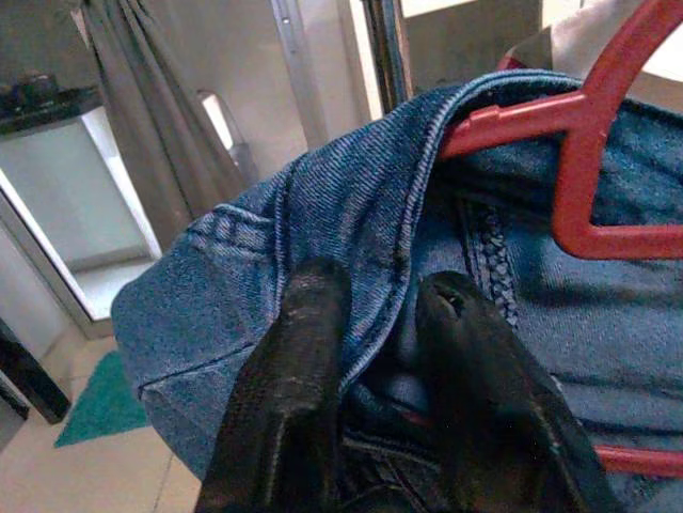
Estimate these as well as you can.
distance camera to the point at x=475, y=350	7.1 cm
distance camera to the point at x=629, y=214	9.8 cm
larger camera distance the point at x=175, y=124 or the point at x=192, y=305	The point at x=175, y=124
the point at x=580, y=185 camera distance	8.4 cm
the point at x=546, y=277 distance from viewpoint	10.4 cm
